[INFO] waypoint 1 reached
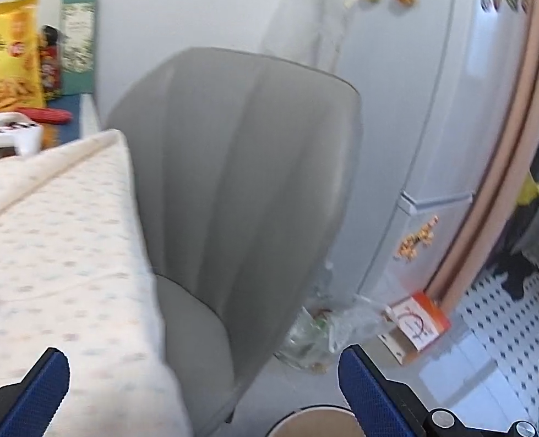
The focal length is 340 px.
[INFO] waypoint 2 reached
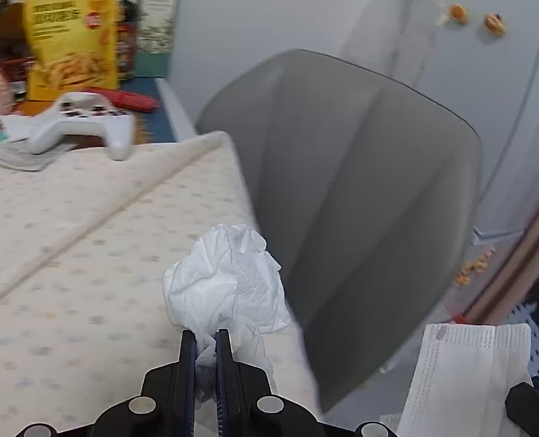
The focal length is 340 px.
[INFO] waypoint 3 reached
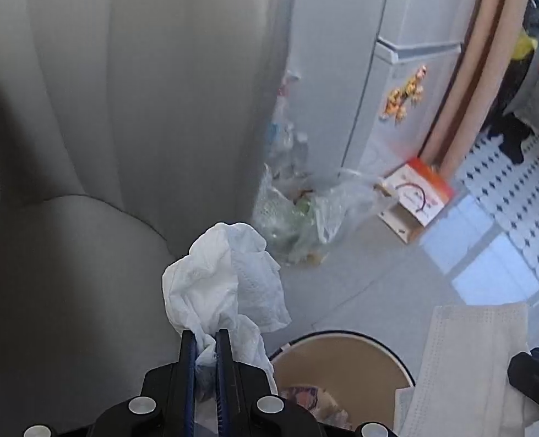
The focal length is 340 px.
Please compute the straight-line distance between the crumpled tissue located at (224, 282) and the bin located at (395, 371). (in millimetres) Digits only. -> 384
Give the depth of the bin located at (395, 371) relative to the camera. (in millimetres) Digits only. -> 410
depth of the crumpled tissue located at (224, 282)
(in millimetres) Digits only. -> 132
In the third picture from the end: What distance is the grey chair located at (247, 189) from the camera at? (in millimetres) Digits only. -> 541
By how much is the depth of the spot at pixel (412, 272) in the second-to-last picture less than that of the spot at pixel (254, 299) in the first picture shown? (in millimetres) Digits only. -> 106
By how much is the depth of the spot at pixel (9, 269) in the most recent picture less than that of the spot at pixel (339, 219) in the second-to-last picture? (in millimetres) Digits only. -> 146
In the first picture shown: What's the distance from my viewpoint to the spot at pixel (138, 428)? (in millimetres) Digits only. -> 170
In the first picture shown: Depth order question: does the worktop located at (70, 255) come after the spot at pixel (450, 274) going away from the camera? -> No.
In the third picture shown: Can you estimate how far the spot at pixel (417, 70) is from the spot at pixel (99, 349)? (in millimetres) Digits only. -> 891
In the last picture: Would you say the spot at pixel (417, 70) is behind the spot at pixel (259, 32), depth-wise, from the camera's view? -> Yes.
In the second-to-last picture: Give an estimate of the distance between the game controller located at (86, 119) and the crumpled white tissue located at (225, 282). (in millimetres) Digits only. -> 377
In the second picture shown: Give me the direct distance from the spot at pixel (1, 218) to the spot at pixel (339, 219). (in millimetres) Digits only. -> 459
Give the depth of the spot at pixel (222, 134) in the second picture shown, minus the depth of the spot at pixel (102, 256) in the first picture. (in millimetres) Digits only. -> 175
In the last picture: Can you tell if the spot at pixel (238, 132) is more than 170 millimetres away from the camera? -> Yes.
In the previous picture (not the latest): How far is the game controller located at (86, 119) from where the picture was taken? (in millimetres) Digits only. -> 390
